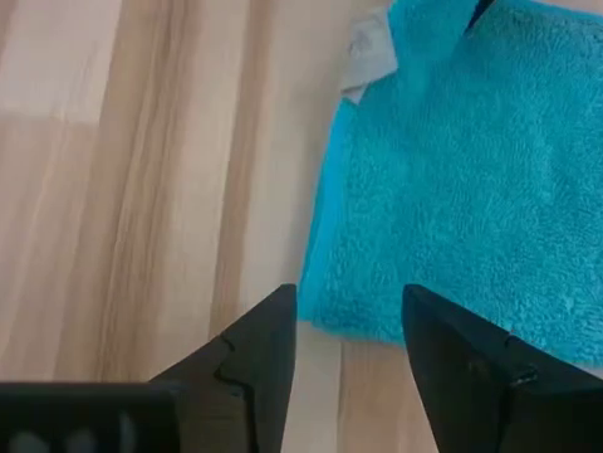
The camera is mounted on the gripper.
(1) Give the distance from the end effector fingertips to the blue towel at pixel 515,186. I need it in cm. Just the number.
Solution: 8.4
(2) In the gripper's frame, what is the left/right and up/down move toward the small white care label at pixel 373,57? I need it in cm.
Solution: right by 1.2 / up by 6.2
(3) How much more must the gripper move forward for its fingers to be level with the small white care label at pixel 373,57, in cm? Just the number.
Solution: 6.6
